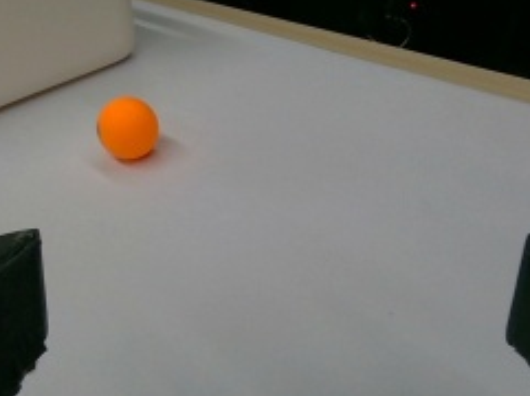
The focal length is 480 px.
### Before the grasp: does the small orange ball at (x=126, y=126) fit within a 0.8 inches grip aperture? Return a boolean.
false

